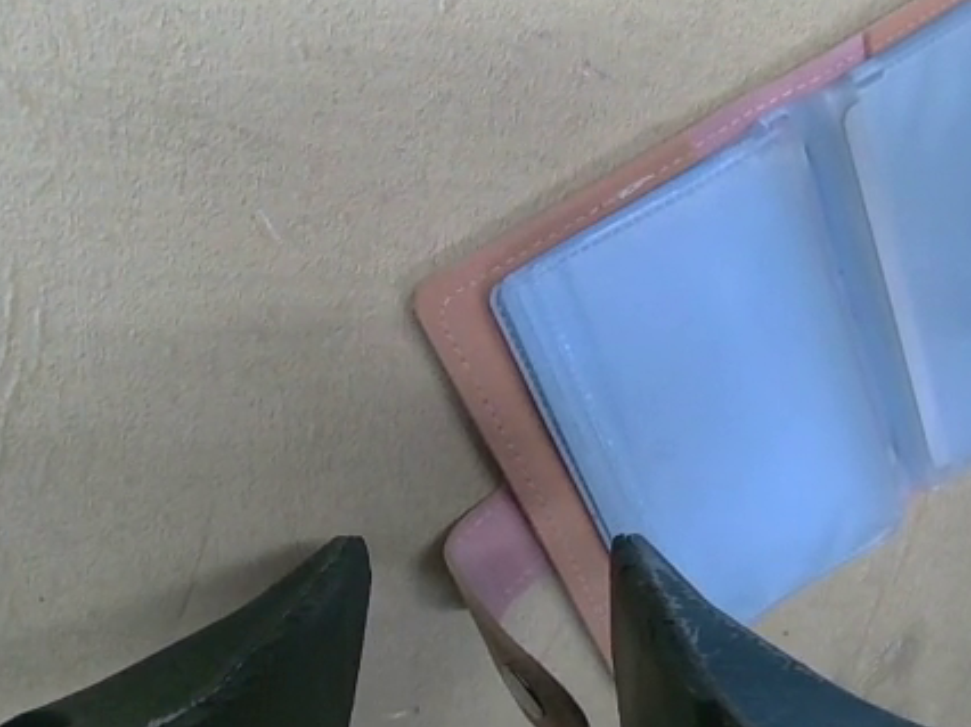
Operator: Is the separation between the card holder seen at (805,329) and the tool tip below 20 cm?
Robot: Yes
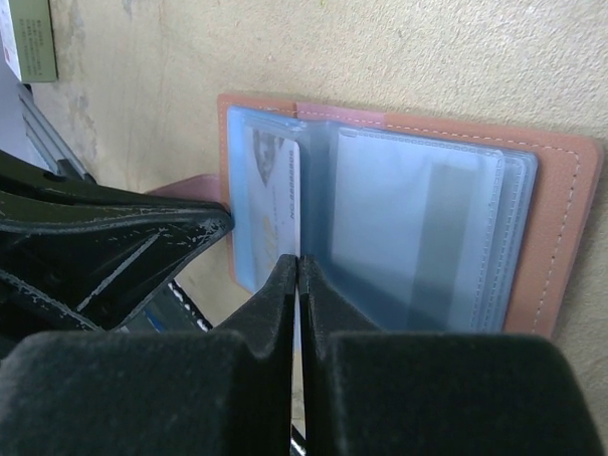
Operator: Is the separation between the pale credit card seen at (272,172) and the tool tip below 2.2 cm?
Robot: No
